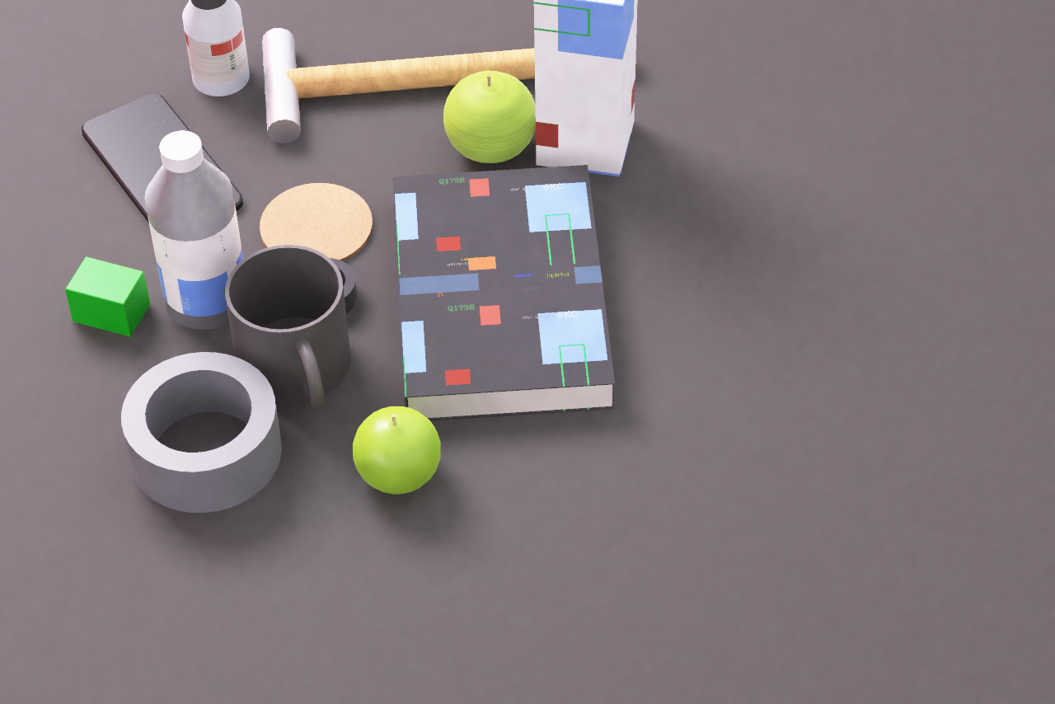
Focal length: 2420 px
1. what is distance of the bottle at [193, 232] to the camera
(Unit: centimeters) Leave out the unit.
176
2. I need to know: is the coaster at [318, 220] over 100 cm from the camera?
Yes.
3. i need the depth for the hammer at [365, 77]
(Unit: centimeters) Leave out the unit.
199
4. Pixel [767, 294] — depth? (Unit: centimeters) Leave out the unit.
186
